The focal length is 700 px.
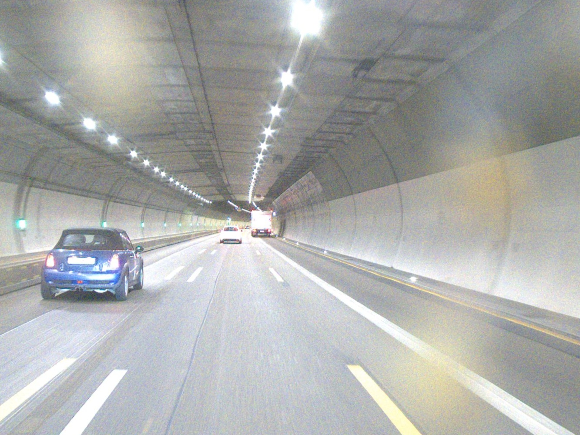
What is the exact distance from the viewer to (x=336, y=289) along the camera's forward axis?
55.6ft

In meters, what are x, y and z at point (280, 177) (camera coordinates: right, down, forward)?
(-0.78, -3.02, 55.96)

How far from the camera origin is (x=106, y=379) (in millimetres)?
6905

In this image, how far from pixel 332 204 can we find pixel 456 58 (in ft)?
94.5

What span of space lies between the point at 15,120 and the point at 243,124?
8.47m

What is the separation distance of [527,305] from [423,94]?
7006 millimetres

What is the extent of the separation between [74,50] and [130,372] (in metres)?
10.2

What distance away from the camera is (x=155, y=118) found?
84.9ft

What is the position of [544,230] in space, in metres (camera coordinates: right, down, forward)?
(4.94, 0.25, 13.91)

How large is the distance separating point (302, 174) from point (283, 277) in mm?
29688

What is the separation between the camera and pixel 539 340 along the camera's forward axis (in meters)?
9.74

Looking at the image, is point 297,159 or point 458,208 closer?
point 458,208

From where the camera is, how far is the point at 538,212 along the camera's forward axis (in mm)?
14330

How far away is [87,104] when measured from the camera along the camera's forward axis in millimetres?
21953

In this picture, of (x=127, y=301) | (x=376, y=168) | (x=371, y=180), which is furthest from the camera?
(x=371, y=180)

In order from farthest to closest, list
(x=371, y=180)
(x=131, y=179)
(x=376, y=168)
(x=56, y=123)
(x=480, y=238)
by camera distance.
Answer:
(x=131, y=179), (x=371, y=180), (x=376, y=168), (x=56, y=123), (x=480, y=238)

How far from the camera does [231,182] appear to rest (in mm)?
65199

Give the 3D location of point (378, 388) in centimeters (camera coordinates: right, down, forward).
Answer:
(85, 156, 677)

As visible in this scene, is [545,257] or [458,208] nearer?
[545,257]

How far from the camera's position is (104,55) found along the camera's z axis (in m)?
16.2

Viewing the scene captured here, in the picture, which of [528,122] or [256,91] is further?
[256,91]

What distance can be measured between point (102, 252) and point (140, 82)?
8.00m

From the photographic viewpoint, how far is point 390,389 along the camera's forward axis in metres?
6.77
